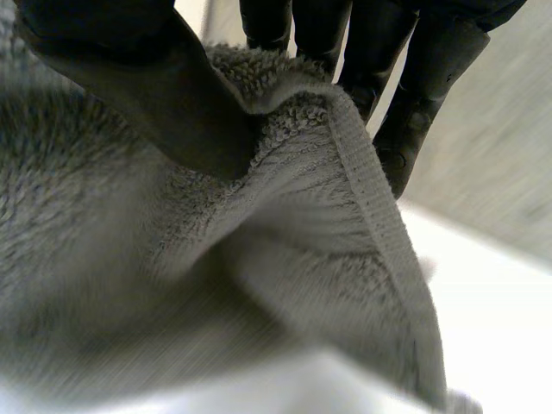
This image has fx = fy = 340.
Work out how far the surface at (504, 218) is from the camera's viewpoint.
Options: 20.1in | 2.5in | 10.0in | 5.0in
20.1in
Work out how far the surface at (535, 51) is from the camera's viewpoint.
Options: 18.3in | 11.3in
18.3in
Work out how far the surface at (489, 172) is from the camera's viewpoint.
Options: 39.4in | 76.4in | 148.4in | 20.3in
20.3in
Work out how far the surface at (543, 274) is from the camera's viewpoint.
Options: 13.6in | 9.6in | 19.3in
19.3in
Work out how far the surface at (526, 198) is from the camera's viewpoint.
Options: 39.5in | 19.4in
19.4in
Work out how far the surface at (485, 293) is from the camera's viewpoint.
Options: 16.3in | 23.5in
16.3in
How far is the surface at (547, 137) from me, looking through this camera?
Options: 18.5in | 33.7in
18.5in
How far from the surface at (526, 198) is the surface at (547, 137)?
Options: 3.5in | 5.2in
3.5in
